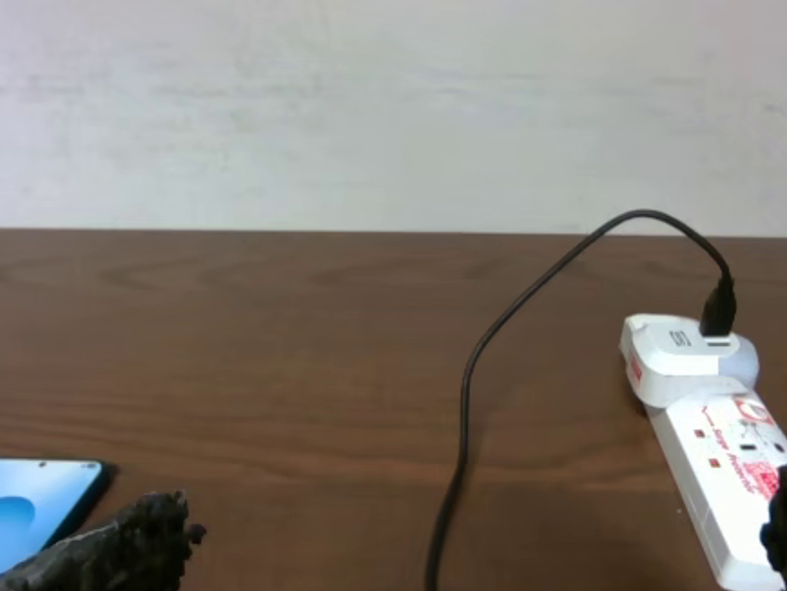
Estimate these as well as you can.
### How far is the phone from the end of the gripper fingers, in m?
0.302

